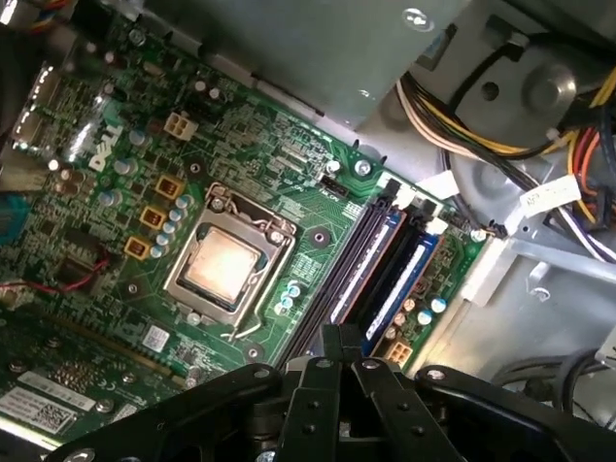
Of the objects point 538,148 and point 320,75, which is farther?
point 538,148

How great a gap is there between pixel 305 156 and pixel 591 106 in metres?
0.133

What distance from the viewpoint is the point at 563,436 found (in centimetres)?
8.0

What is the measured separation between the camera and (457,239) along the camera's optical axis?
20.8 cm

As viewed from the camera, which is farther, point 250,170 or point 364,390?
point 250,170

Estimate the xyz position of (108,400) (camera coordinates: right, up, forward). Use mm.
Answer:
(-90, -76, 171)

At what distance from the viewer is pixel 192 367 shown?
21.6 centimetres

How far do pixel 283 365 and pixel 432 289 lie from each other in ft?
0.303

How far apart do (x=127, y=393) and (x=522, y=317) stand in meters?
0.223

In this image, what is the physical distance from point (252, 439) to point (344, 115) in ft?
0.461

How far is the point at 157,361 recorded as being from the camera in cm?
21.5

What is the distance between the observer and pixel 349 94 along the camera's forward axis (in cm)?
14.6

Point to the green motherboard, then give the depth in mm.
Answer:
[290, 163], 203 mm

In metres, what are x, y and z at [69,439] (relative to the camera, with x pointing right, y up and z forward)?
(-0.092, -0.081, 0.146)

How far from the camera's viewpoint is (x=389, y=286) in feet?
0.616

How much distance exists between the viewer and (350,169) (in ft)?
0.666

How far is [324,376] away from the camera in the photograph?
112mm
